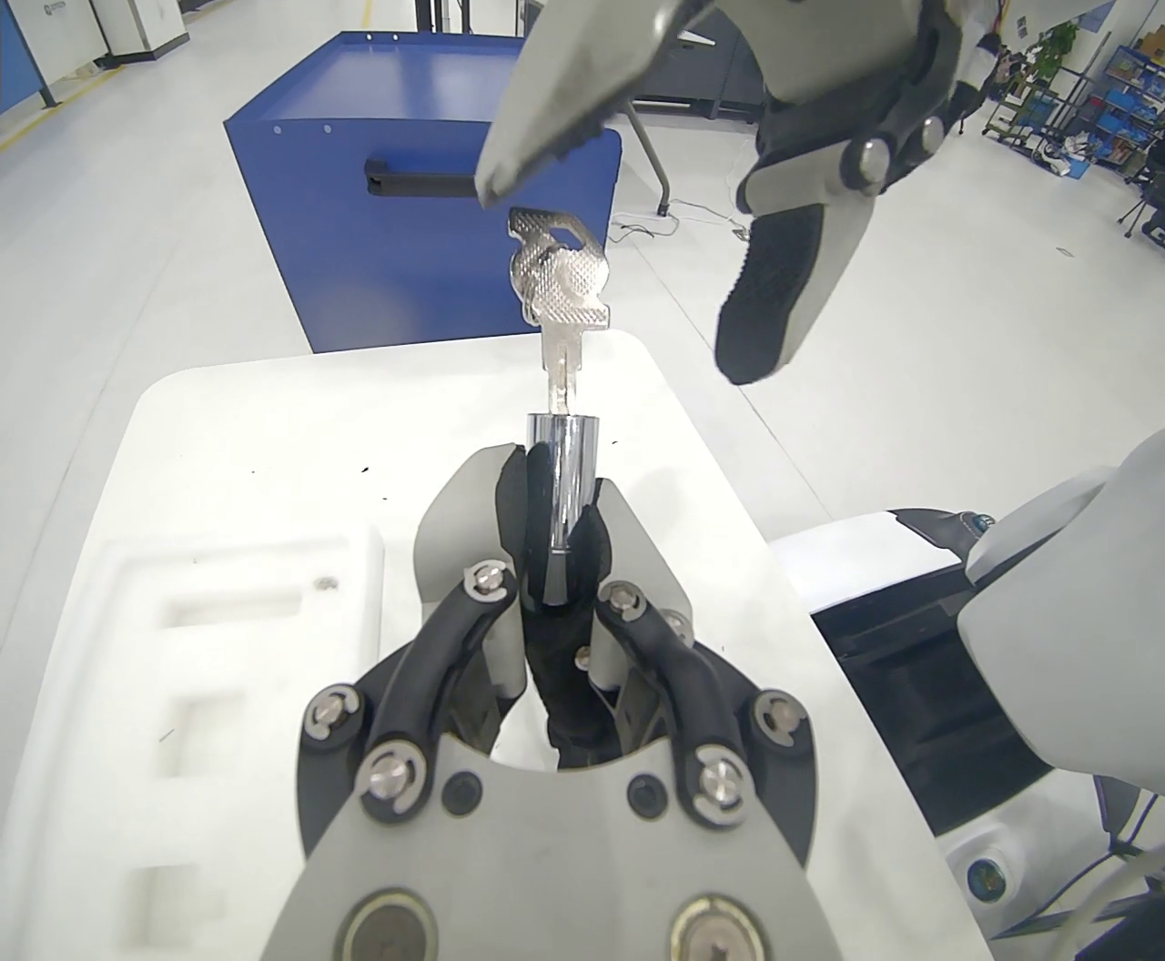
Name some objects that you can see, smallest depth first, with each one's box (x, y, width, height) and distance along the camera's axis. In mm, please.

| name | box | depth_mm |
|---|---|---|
| silver metal key | [509, 207, 101, 207] | 115 |
| white foam tray | [0, 528, 383, 433] | 228 |
| blue storage bin | [225, 33, 396, 319] | 439 |

